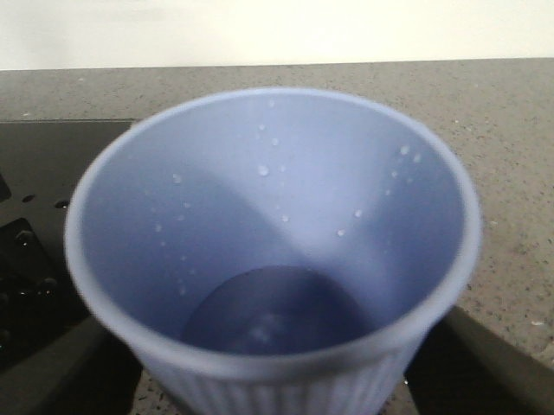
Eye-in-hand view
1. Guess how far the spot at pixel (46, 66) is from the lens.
37.0 cm
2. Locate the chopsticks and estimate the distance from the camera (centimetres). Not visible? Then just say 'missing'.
missing
